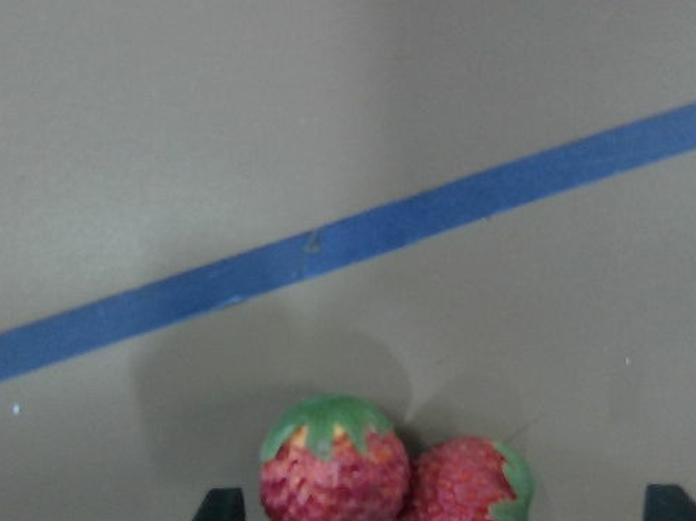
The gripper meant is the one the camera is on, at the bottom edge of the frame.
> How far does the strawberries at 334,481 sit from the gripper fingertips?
1.4 inches
